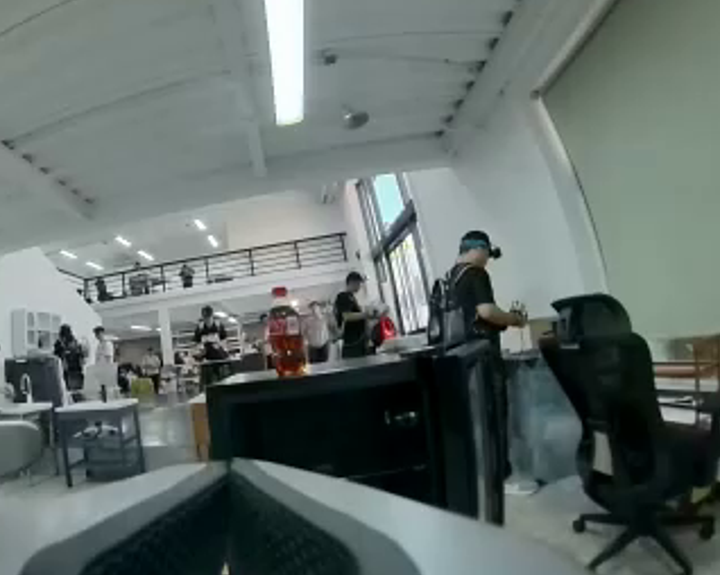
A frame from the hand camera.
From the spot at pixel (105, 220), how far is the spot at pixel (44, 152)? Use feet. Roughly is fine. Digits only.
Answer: 3
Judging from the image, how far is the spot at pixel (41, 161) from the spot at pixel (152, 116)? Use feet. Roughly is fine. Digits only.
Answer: 4
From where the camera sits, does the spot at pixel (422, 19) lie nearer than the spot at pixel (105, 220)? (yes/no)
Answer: yes
